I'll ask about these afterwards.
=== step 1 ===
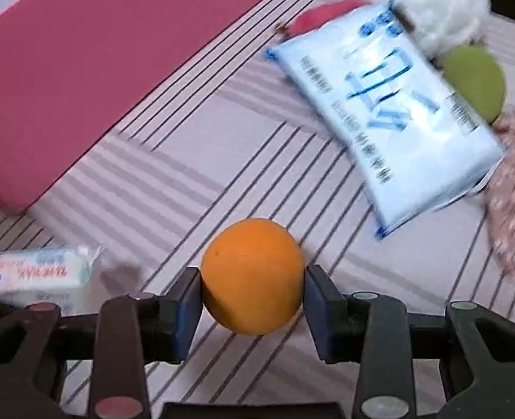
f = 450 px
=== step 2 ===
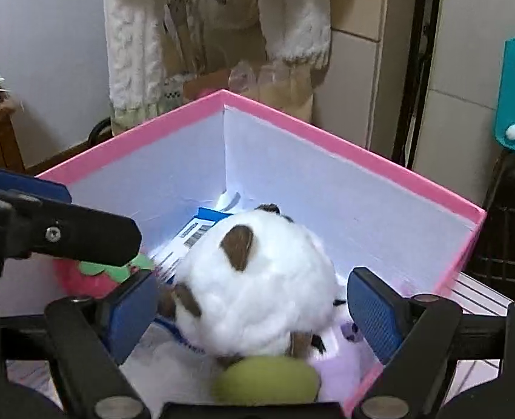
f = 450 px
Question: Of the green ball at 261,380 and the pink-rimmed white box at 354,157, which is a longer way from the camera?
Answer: The pink-rimmed white box

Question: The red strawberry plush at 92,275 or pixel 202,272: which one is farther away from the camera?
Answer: The red strawberry plush at 92,275

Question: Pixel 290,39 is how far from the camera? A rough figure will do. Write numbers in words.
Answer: One hundred eight centimetres

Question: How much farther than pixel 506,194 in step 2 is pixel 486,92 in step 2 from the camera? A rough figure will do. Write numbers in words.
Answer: Thirteen centimetres

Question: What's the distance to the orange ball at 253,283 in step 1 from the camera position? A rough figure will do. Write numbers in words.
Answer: Fourteen centimetres

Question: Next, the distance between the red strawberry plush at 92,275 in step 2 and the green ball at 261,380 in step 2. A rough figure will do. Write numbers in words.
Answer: Twelve centimetres

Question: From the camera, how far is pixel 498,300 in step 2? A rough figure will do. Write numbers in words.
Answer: Thirty-one centimetres

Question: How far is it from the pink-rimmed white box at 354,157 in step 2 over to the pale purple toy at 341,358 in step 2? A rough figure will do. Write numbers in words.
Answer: Twelve centimetres

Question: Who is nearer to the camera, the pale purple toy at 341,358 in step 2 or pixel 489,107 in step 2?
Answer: The pale purple toy at 341,358 in step 2

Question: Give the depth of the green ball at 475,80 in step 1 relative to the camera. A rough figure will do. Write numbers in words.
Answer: Twenty-two centimetres

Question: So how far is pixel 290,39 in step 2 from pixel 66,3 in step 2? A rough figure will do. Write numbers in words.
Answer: Seventy-two centimetres

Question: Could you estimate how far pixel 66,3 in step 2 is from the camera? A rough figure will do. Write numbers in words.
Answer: One hundred twenty centimetres

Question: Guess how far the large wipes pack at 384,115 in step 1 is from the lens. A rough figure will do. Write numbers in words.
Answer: Twenty-two centimetres

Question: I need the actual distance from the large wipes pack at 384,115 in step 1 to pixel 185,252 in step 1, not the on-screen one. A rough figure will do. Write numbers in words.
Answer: Twelve centimetres

